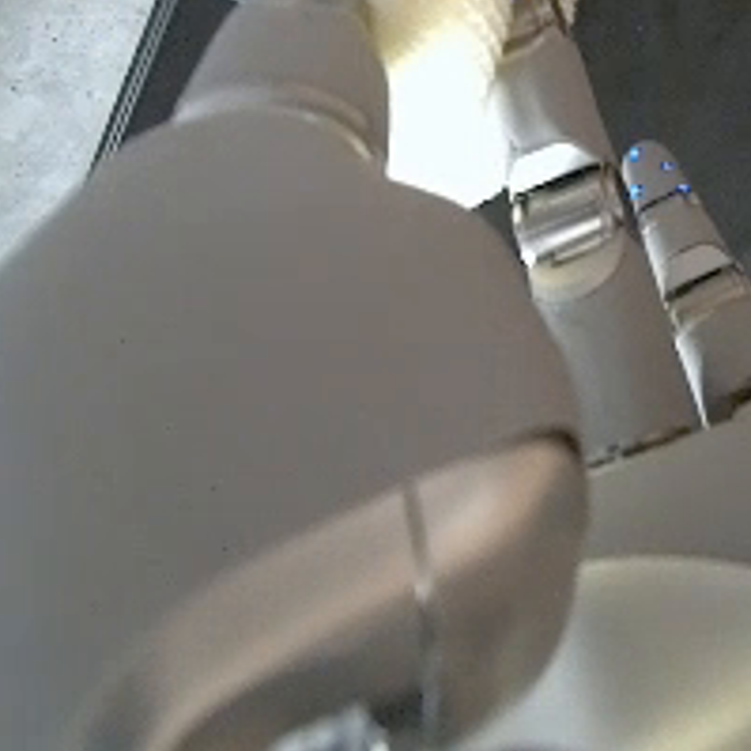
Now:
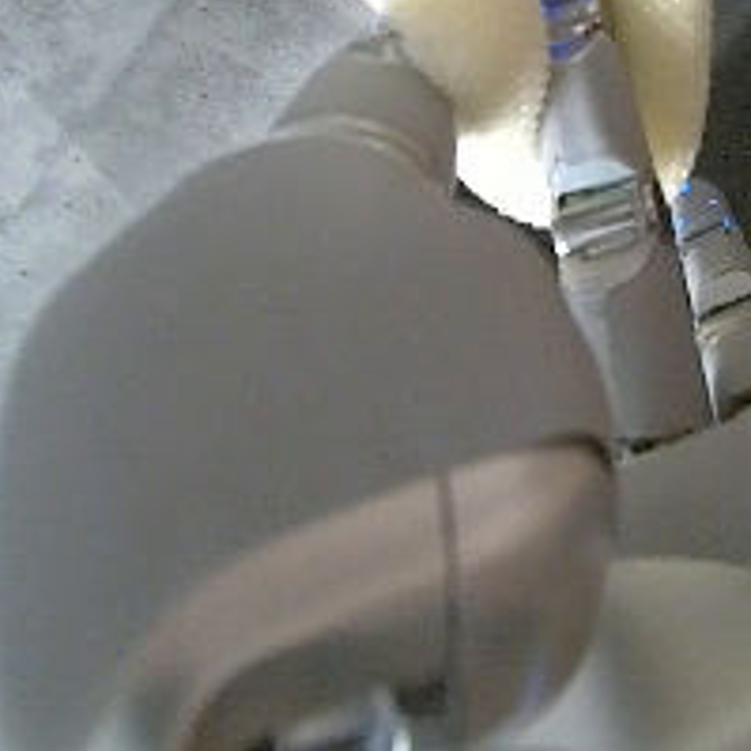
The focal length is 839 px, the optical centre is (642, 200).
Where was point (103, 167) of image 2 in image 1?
out of view
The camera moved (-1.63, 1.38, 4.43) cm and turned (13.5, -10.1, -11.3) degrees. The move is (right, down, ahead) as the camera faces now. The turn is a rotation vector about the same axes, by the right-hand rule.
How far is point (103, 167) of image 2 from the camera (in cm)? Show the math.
In image 1: out of view, so can't triangulate
Depth: about 87.9 cm
